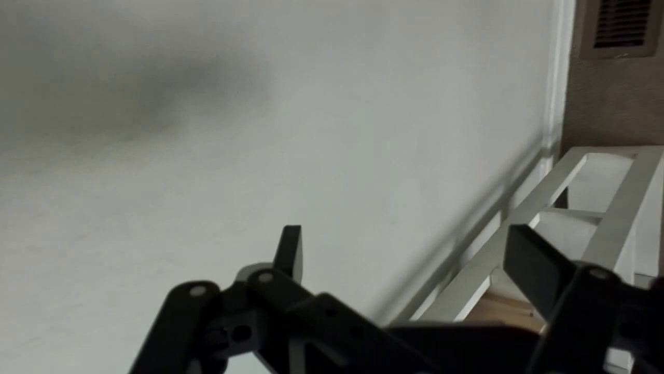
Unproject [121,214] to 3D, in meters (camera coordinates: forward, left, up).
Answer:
(0.226, 0.126, -0.015)

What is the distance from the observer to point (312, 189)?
34.2cm

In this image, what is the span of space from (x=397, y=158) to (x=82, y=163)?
306mm

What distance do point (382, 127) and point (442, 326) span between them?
0.32 metres

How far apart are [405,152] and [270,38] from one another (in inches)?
8.62

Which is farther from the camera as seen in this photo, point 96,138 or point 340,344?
point 96,138

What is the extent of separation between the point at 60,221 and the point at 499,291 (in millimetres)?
533

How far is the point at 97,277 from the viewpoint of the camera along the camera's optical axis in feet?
0.73

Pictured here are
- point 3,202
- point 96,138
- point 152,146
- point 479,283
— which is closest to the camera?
point 3,202

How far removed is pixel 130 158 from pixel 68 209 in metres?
0.04

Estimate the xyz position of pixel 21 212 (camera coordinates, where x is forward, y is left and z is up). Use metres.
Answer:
(0.190, 0.156, -0.012)

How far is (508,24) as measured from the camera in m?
0.60

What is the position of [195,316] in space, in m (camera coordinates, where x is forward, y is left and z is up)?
(0.097, 0.035, -0.032)

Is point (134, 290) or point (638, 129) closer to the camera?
point (134, 290)

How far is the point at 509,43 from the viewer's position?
2.005 feet

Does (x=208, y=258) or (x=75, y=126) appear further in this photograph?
(x=208, y=258)

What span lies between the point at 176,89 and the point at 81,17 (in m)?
0.06

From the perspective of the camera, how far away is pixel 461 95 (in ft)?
1.70

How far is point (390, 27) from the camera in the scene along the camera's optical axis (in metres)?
0.38

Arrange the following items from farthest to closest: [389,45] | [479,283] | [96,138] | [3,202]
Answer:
1. [479,283]
2. [389,45]
3. [96,138]
4. [3,202]

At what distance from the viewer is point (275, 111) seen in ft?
0.97

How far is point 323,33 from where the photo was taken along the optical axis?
31.3 centimetres

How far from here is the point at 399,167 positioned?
438mm
